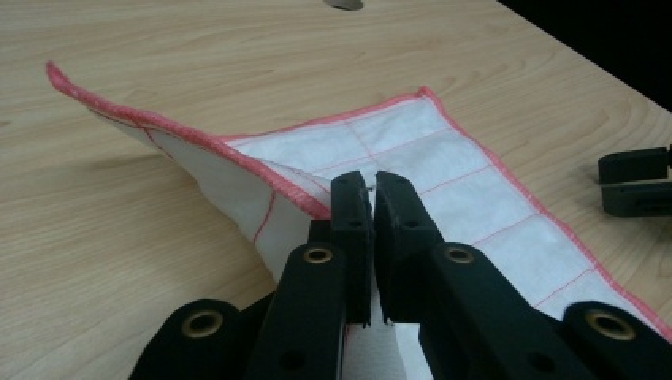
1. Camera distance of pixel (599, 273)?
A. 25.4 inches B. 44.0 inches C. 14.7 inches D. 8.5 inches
D. 8.5 inches
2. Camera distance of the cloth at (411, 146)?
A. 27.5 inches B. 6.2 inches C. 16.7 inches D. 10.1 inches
D. 10.1 inches
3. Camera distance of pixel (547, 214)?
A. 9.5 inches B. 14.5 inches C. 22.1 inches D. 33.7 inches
A. 9.5 inches
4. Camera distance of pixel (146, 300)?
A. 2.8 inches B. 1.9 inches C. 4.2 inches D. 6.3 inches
D. 6.3 inches
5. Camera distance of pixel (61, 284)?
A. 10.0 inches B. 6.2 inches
B. 6.2 inches
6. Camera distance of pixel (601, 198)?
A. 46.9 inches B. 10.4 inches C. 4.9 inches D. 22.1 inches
B. 10.4 inches
